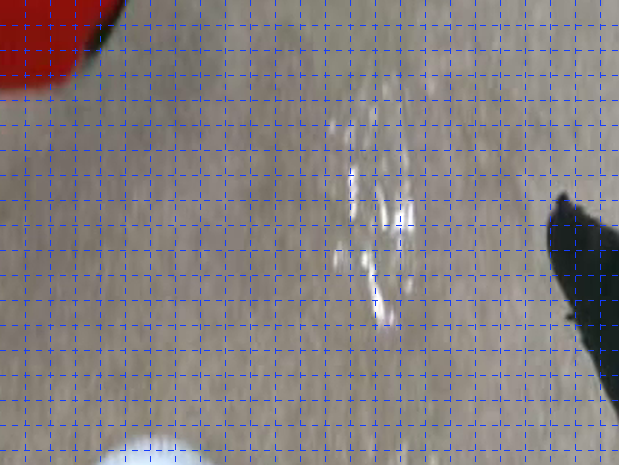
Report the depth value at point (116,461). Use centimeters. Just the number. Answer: 30
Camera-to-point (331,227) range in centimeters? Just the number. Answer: 33
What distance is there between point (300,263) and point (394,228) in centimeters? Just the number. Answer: 4
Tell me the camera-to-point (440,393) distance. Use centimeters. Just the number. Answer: 28
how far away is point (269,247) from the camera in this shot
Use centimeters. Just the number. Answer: 33
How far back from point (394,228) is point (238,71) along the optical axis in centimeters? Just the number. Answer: 8
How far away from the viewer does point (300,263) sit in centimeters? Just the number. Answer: 32
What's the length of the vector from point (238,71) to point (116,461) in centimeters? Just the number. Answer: 18
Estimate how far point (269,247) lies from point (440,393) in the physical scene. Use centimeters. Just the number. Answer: 10
